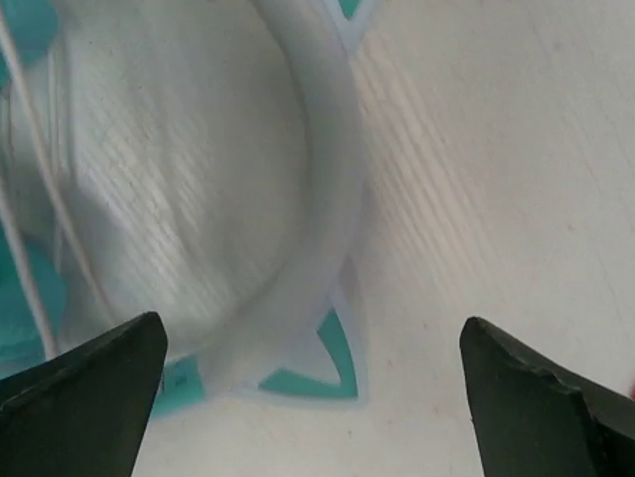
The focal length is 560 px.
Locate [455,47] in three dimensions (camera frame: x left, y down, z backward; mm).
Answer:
(-49, -67, -197)

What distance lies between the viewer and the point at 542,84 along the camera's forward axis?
201mm

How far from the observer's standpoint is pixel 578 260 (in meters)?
0.219

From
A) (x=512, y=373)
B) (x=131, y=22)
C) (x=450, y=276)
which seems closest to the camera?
(x=512, y=373)

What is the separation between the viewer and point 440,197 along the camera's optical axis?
8.29 inches

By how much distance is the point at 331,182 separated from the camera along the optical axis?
0.207 metres

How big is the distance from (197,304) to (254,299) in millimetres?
22

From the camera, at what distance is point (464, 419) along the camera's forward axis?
23.6cm

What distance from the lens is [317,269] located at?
21.6 centimetres

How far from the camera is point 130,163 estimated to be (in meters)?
0.203

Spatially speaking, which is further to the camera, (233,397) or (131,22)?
(233,397)

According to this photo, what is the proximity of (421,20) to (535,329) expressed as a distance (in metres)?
0.129

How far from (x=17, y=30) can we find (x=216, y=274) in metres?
0.101

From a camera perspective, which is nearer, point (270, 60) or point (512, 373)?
point (512, 373)

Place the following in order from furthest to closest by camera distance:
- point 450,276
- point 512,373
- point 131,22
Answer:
1. point 450,276
2. point 131,22
3. point 512,373

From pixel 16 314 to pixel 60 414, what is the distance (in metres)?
0.090

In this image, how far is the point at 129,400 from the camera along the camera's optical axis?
127 mm

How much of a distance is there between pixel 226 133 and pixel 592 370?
18.0cm

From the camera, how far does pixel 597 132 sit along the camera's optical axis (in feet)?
0.677

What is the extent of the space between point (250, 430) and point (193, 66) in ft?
0.477

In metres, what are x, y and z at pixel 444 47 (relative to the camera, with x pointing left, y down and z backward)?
(-0.044, -0.066, -0.197)

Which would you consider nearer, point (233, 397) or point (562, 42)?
point (562, 42)

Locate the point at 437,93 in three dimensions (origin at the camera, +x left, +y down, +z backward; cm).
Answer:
(-4.3, -5.2, -20.1)
